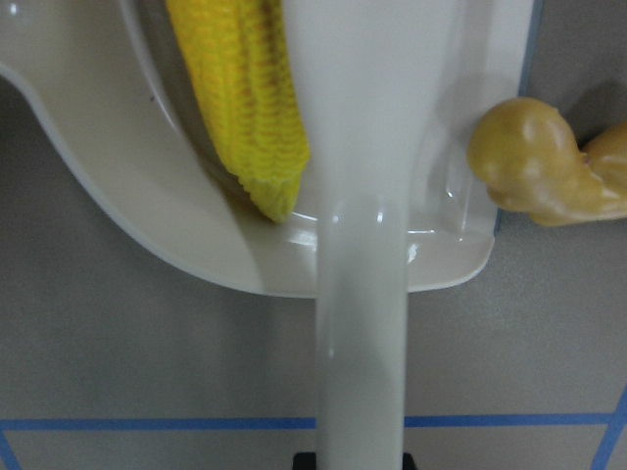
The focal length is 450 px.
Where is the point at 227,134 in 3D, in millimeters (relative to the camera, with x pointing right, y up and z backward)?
(-30, 34, -155)

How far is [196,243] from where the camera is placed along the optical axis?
164 millimetres

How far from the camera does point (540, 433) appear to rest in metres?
0.29

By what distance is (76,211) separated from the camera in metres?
0.22

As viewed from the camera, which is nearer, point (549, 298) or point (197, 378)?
point (549, 298)

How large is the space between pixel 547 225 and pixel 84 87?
189 mm

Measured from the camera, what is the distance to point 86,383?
0.27 m

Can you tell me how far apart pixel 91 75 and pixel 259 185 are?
69 mm

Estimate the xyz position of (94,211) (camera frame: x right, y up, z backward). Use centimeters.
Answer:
(-10.5, 1.0, -21.7)

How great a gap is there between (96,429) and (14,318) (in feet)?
0.30

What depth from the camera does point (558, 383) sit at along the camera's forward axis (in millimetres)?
267

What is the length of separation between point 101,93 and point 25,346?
17.4cm

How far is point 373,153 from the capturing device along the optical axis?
0.11m

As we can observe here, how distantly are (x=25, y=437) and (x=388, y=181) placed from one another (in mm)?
311

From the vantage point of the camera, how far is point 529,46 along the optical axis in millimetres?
181

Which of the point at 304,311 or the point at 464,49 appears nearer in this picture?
the point at 464,49

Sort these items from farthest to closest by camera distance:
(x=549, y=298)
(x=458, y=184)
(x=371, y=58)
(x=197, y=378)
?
(x=197, y=378)
(x=549, y=298)
(x=458, y=184)
(x=371, y=58)

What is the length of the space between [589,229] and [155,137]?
0.667ft

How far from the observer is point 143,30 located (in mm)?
173

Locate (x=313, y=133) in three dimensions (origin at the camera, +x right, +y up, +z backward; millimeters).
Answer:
(0, 23, -104)

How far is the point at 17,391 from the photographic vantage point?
273 mm

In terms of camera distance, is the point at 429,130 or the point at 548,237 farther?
the point at 548,237

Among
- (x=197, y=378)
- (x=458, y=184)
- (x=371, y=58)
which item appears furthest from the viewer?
(x=197, y=378)
